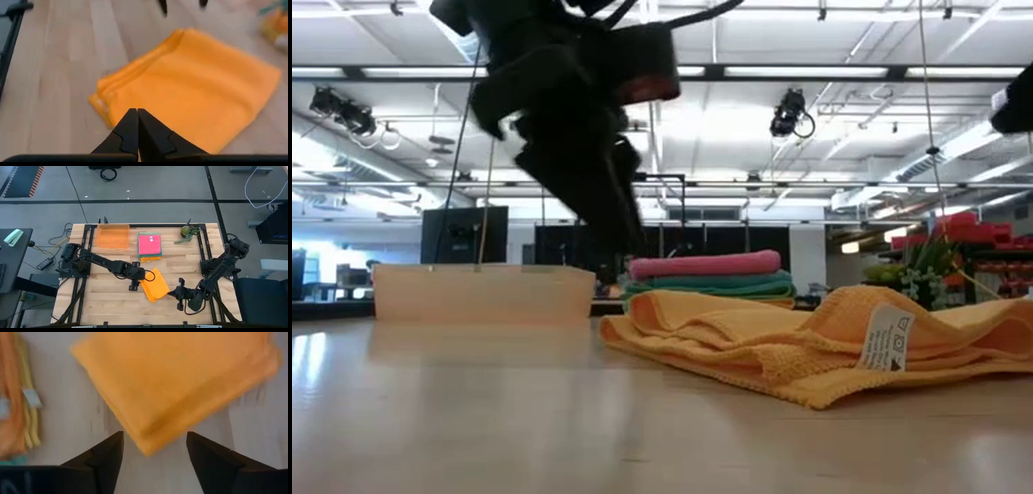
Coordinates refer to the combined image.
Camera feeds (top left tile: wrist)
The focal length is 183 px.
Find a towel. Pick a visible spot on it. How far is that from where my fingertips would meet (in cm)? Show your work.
Where the fingertips would meet: at (140, 115), depth ≈ 10.9 cm
Towel: at (190, 89), depth ≈ 22.1 cm
Forward = object depth - fingertip depth = 22.1 - 10.9 = 11.2 cm
Right of the fingertips ≈ 7.2 cm
Down from the fingertips ≈ -1.3 cm
Distance = √(forward² + right² + down²) = √(11.2² + 7.2² + (-1.3)²) = 13.4 cm
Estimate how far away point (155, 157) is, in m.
0.069
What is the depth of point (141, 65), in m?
0.249
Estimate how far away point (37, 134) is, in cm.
21.7
